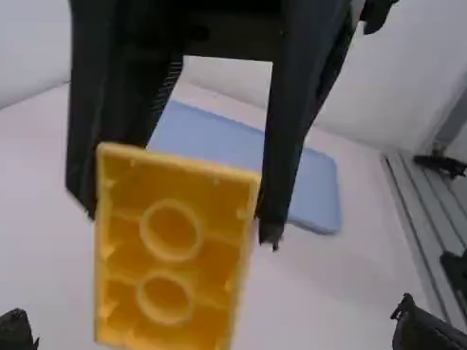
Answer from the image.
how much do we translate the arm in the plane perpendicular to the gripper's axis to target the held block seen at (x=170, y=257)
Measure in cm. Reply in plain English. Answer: For the TCP to aim directly at the held block seen at (x=170, y=257), the required in-plane correction is 0.9 cm left and 2.5 cm up.
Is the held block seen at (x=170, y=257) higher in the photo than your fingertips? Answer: Yes.
